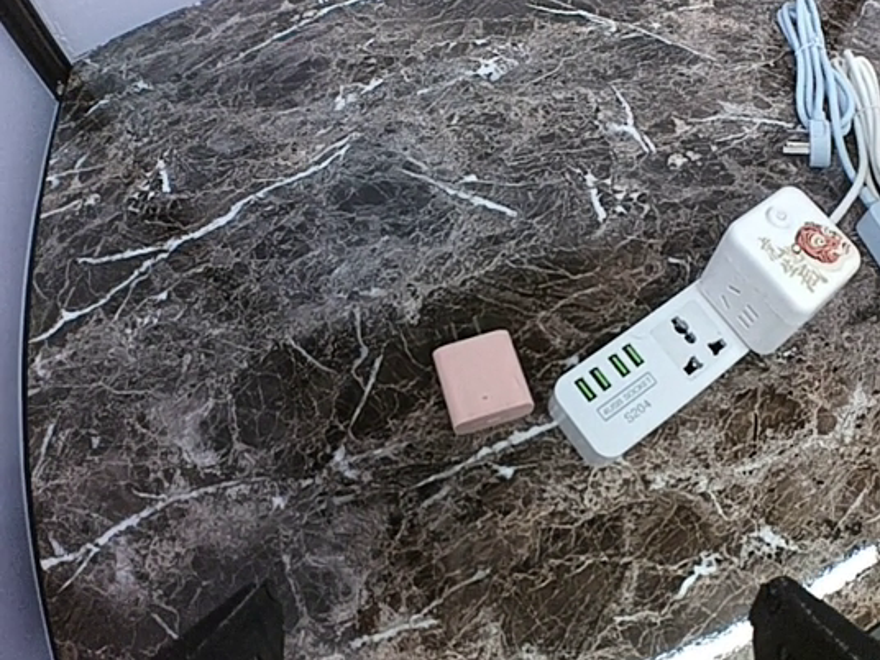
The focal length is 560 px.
After a quarter turn to the right, which edge would the adapter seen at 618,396 be closer to, the top or bottom?
Answer: Bottom
Suppose the adapter and the pink block seen at 480,370 swapped positions. From the camera's view, which side of the pink block seen at 480,370 would the adapter sit on, right or left?
Answer: Left
